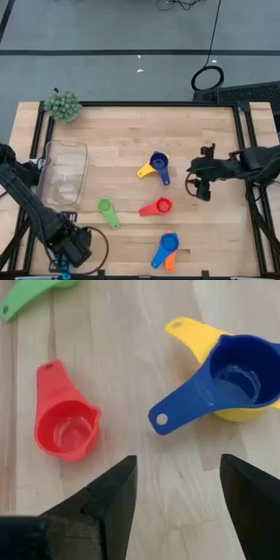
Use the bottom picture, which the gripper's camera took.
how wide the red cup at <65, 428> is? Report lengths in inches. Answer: About 2.4 inches across.
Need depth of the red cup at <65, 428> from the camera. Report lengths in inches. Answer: It's roughly 10.1 inches from the lens.
